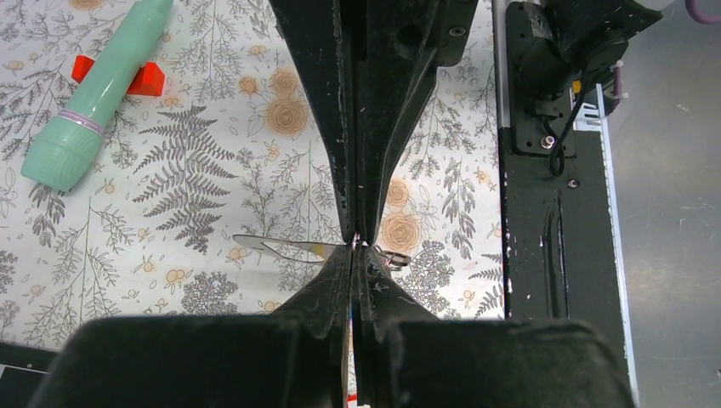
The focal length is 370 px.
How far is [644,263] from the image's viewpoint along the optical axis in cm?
38.9

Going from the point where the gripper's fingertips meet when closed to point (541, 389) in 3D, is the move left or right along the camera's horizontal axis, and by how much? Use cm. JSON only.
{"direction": "right", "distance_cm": 1.7}

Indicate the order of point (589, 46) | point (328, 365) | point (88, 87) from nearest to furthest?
1. point (328, 365)
2. point (589, 46)
3. point (88, 87)

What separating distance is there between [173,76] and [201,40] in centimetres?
5.3

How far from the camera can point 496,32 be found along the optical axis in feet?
1.458

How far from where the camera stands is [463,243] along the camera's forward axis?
1.237ft

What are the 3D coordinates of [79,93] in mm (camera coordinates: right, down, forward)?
(-264, -107, 337)

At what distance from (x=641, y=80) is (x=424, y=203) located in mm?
326

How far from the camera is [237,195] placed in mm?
367

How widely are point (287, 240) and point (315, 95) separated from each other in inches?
10.49

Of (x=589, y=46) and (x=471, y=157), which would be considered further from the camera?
(x=471, y=157)

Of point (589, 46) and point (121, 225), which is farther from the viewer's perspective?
point (121, 225)

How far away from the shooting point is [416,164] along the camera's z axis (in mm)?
394

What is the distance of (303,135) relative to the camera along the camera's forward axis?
15.30 inches

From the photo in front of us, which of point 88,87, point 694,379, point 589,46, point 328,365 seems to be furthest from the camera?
point 694,379

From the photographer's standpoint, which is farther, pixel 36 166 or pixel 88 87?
pixel 88 87

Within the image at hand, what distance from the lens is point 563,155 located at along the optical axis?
0.399m

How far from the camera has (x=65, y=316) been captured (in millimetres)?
325

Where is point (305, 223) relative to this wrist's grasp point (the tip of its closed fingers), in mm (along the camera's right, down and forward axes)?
(-54, -4, 217)

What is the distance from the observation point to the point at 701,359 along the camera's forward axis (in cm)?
37.0

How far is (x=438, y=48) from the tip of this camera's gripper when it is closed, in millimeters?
85

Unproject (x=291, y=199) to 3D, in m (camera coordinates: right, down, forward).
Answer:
(-0.072, -0.009, 0.371)

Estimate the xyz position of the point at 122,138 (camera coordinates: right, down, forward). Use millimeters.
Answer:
(-244, -70, 369)

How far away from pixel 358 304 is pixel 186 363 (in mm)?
57

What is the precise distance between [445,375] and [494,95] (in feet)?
1.457

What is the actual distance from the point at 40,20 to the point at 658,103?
715 millimetres

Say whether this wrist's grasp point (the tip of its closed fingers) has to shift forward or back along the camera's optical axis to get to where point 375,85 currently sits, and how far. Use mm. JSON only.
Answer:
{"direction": "back", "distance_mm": 45}
